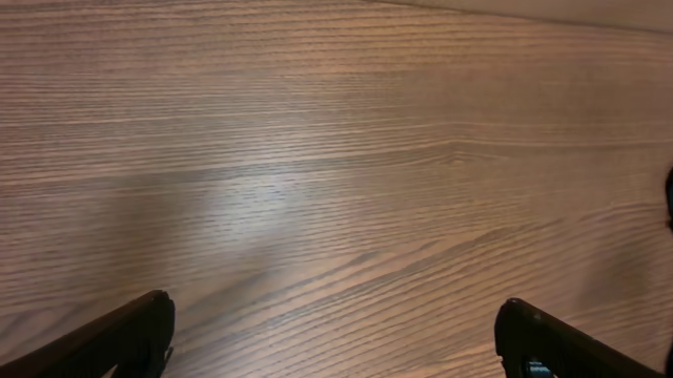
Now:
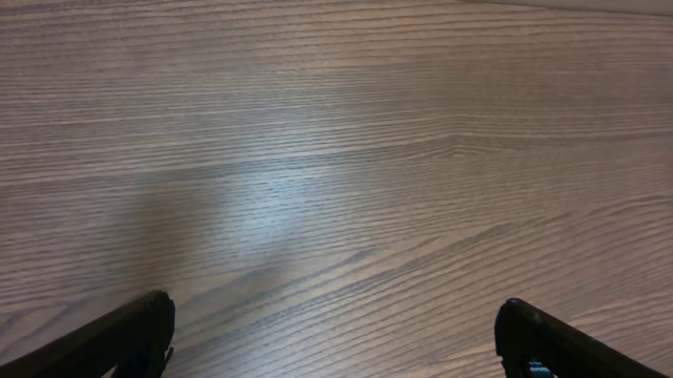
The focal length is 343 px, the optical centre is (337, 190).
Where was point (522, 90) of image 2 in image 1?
[519, 100]
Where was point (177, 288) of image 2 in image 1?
[184, 289]
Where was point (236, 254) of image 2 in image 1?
[242, 256]
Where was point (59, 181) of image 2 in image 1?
[68, 180]
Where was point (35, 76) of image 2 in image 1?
[45, 74]
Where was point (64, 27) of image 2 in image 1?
[75, 27]
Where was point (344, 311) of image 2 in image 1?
[347, 312]
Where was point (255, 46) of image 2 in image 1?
[263, 50]
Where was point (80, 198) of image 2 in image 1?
[88, 199]
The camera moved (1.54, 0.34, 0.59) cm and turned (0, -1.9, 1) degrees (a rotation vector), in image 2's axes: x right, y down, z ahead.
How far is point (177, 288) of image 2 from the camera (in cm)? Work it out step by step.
Same point in image 1: (184, 289)
Lens distortion: small
Without the rotation = (184, 289) rotated by (0, 1.9, -1) degrees = (199, 290)
Parallax in x = 199 - 177 = 22 px
Pixels from centre = 199 - 337 = -138 px
Depth = (focal length * move right - pixels from centre * move ahead) / parallax = (343 * 1.54 - (-138) * 0.59) / 22 = (528.22 - (-81.42)) / 22 = 609.64 / 22 = 27.7 cm
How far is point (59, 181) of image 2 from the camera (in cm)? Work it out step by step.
Same point in image 1: (68, 180)
Lens distortion: small
Without the rotation = (68, 180) rotated by (0, 1.9, -1) degrees = (86, 185)
Parallax in x = 86 - 59 = 27 px
Pixels from centre = 86 - 337 = -251 px
Depth = (focal length * move right - pixels from centre * move ahead) / parallax = (343 * 1.54 - (-251) * 0.59) / 27 = (528.22 - (-148.09)) / 27 = 676.31 / 27 = 25.0 cm
